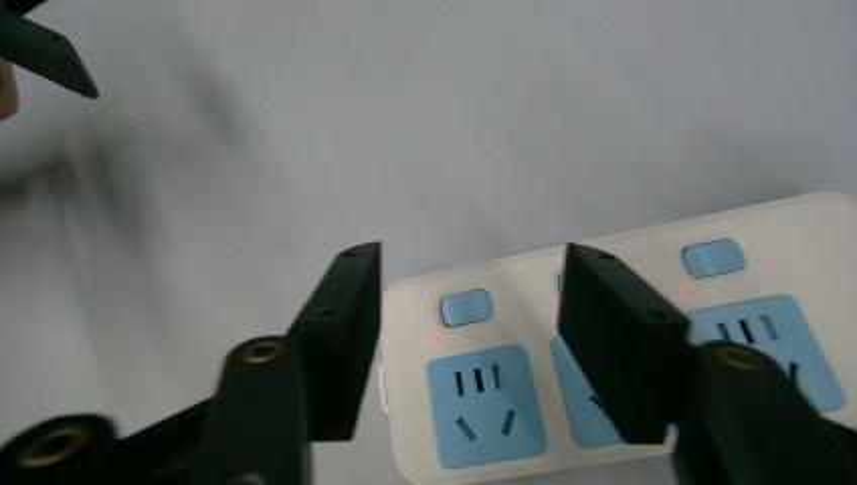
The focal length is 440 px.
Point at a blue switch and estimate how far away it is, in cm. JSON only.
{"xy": [712, 257], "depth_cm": 14.2}
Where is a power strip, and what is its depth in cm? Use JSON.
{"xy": [492, 407], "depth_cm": 13.9}
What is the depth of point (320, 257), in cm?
20.8
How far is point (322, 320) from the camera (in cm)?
7.3
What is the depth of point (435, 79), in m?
0.23
